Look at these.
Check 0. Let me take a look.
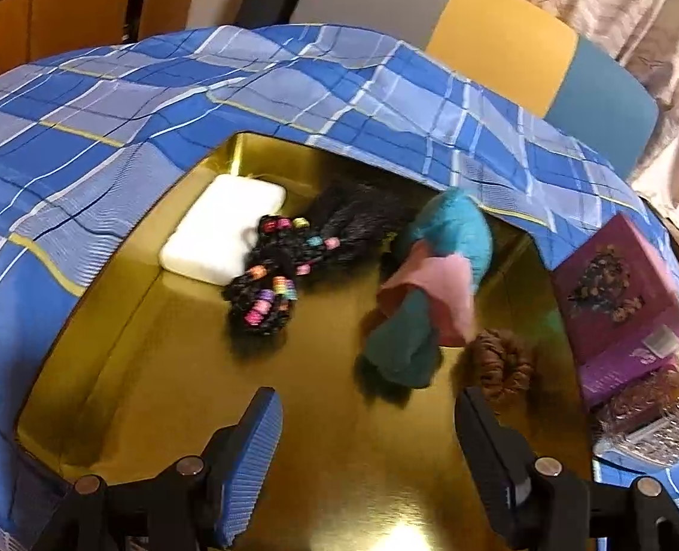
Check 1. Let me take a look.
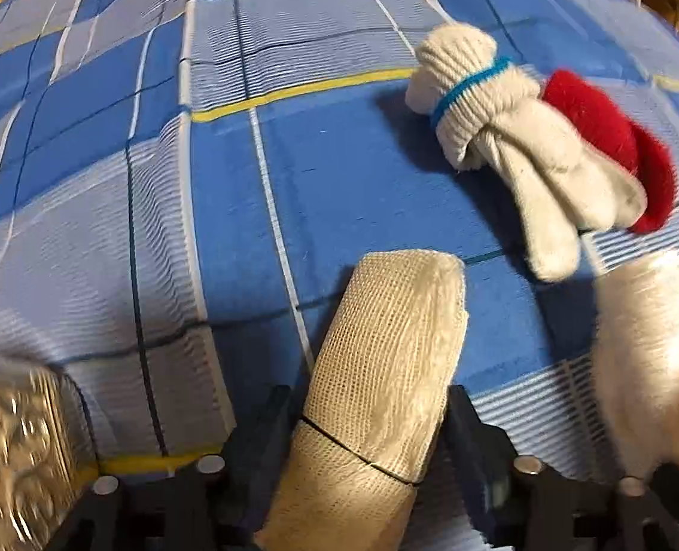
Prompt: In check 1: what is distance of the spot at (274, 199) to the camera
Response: The depth is 5.9 in.

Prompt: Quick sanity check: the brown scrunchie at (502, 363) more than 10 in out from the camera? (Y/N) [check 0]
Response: N

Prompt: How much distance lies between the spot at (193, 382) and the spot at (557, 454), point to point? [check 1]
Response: That's roughly 5.5 in.

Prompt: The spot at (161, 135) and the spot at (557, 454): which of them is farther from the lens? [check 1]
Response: That's the spot at (161, 135).

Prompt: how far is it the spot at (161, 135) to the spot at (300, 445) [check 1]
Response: Somewhere around 6.2 in.

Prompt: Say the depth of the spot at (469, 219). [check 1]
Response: The camera is 5.7 in from the spot at (469, 219).

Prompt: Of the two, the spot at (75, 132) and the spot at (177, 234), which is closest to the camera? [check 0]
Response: I'd say the spot at (177, 234).

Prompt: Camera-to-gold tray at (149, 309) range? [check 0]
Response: I'd say 8.1 in.

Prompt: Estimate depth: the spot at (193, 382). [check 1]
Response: It's about 4.9 in away.

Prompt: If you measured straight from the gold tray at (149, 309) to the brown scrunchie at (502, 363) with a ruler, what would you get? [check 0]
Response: About 8.9 in apart.

